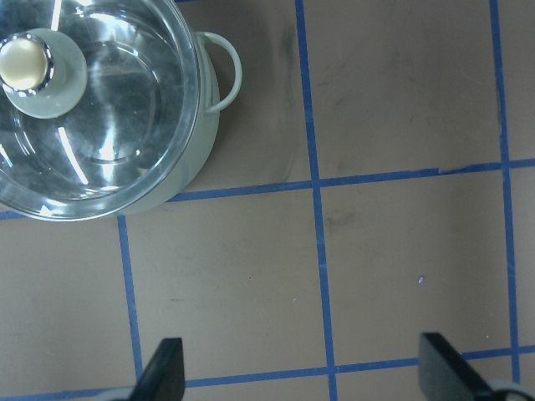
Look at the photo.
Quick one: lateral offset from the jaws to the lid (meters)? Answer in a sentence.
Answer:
Centering the tool tip on the lid calls for a sideways translation of 0.187 m to the left.
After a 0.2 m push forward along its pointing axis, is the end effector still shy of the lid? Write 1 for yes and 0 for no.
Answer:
1
